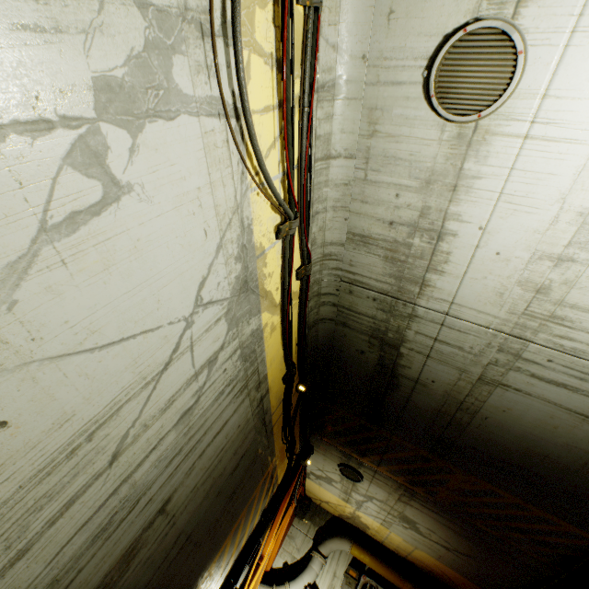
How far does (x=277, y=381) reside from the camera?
17.1ft

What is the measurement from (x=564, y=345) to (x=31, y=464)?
220 inches

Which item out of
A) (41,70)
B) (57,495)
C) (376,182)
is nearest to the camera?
(41,70)

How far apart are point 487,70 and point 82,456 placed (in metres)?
4.75

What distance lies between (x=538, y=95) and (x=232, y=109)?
9.29 ft

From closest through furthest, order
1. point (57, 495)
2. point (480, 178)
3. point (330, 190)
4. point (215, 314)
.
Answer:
1. point (57, 495)
2. point (215, 314)
3. point (480, 178)
4. point (330, 190)

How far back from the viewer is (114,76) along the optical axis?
1.55 meters

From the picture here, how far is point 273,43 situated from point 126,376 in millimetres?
2976

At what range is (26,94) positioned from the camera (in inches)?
50.6

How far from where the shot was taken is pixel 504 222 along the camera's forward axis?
3449 mm

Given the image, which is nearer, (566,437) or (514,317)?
(514,317)

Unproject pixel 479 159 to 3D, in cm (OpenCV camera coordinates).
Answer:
(203, -149, 324)

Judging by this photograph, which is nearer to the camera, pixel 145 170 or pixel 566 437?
pixel 145 170

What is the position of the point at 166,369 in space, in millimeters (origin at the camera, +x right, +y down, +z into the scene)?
(-1138, 665, 2611)

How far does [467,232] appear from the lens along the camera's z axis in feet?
12.2

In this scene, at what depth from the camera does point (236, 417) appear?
418 cm

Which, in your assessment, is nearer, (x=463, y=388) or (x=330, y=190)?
(x=330, y=190)

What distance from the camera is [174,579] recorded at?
4.12m

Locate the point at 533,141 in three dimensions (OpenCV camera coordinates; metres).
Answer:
(2.39, -1.53, 2.94)

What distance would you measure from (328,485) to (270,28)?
12630mm

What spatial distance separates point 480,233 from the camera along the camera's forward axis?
143 inches

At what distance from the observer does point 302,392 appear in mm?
6621

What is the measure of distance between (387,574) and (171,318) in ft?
44.2
